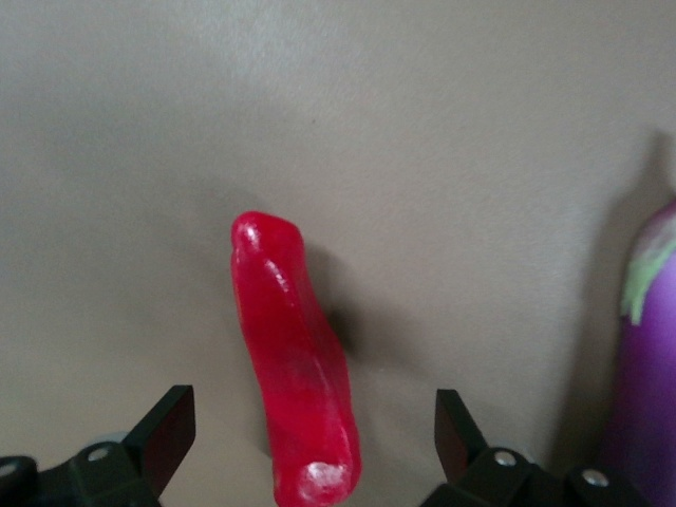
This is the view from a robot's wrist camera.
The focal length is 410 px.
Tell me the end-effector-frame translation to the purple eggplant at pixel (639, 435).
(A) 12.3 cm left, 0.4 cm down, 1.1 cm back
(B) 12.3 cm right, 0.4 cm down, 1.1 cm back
B
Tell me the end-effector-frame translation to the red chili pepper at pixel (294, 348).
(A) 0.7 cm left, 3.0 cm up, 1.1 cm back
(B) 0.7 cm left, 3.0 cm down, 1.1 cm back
A
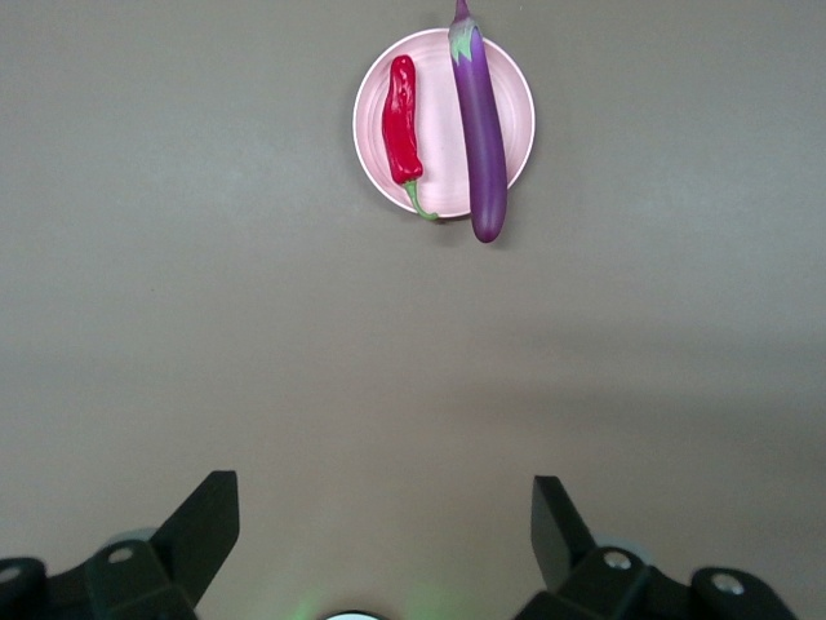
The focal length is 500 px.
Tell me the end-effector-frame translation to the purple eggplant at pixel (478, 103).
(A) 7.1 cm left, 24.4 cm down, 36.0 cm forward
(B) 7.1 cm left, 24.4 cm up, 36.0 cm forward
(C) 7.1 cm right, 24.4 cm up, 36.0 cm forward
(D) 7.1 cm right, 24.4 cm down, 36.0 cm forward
C
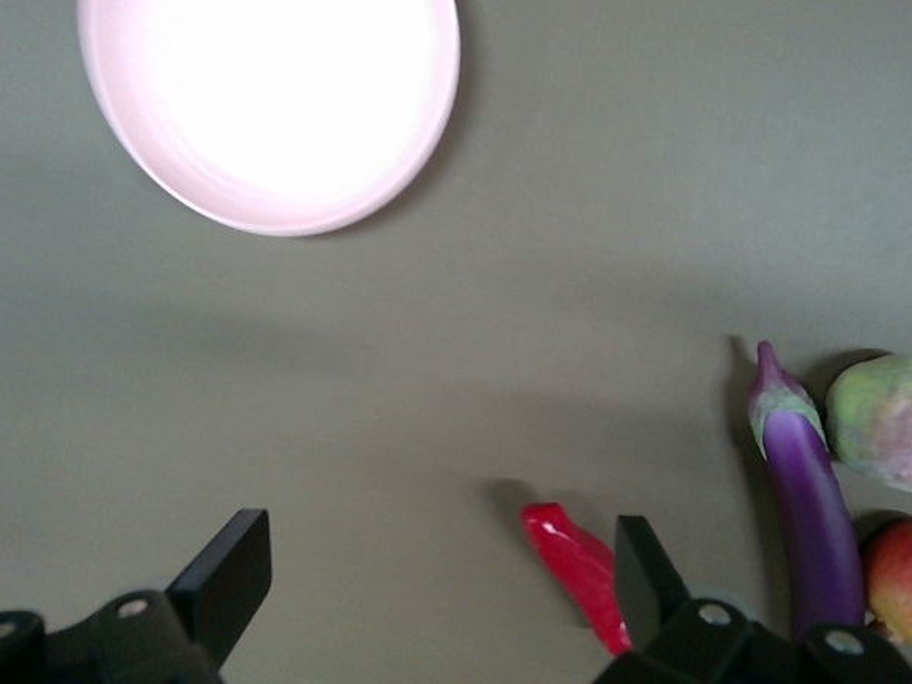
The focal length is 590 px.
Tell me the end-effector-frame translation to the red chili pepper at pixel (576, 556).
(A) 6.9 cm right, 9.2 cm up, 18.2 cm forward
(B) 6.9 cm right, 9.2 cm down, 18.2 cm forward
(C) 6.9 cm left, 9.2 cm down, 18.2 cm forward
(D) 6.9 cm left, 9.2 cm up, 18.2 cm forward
B
